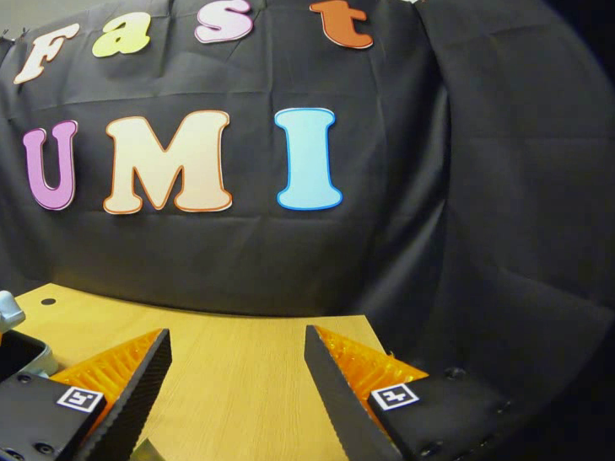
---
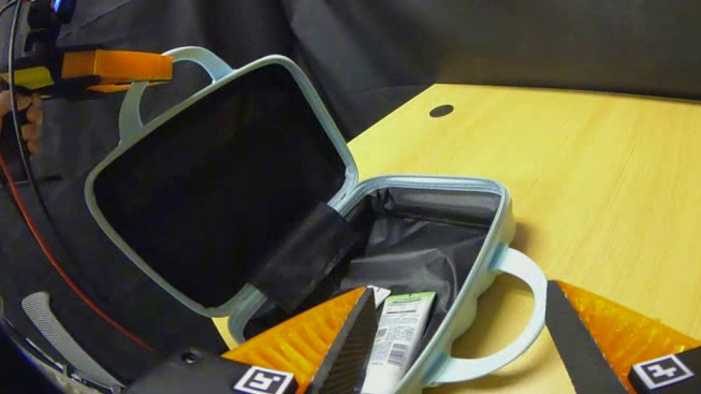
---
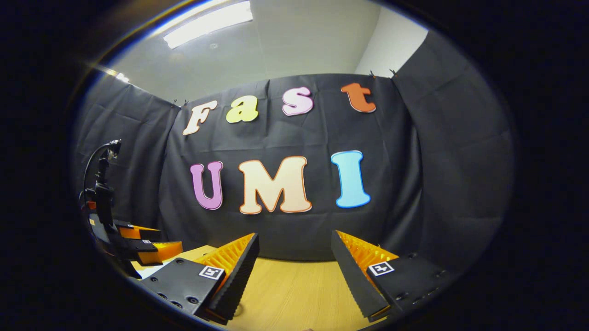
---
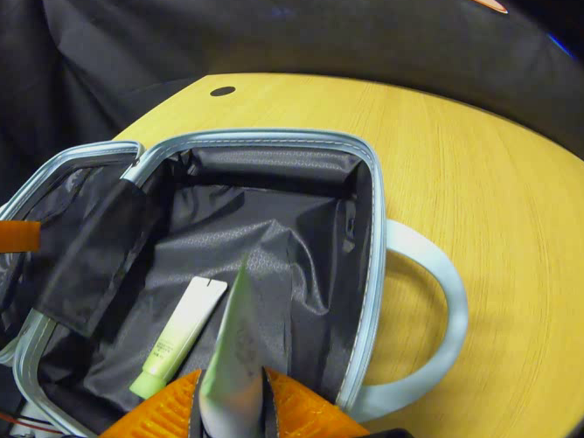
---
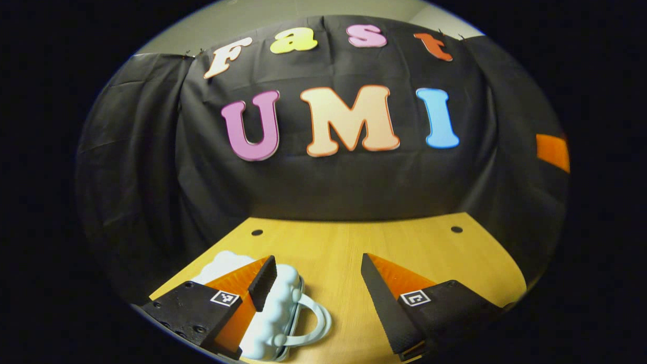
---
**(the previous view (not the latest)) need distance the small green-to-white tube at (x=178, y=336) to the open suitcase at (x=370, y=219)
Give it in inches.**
Approximately 7.1 in

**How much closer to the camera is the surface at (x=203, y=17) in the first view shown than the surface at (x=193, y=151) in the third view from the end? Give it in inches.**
9.1 in

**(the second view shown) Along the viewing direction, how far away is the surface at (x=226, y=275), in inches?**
Approximately 15.0 in

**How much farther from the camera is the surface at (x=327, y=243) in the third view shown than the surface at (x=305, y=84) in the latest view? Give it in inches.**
3.6 in

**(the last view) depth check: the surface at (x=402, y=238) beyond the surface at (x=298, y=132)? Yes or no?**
No

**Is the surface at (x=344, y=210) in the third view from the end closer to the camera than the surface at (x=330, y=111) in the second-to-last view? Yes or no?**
No

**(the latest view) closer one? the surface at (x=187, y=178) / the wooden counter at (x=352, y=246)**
The wooden counter at (x=352, y=246)

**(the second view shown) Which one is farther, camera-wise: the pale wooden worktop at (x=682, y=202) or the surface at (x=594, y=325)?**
The pale wooden worktop at (x=682, y=202)

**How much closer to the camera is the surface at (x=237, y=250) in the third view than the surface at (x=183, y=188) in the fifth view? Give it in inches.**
25.0 in

